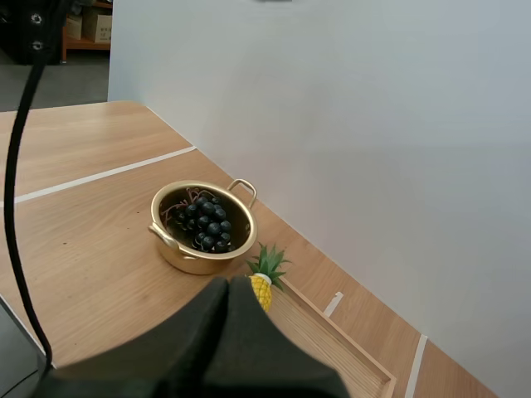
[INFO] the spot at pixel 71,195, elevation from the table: 0.000 metres
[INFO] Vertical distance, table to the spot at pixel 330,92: 0.272 metres
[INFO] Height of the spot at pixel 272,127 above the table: 0.158 metres
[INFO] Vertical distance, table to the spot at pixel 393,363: 0.000 metres
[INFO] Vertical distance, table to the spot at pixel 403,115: 0.302 metres
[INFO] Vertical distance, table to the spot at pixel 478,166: 0.296 metres
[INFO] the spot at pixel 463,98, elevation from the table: 0.360 metres
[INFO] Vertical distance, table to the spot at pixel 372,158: 0.219 metres
